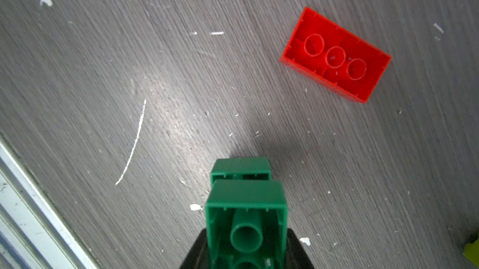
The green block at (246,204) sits 3.3 centimetres from the gripper's fingertips.
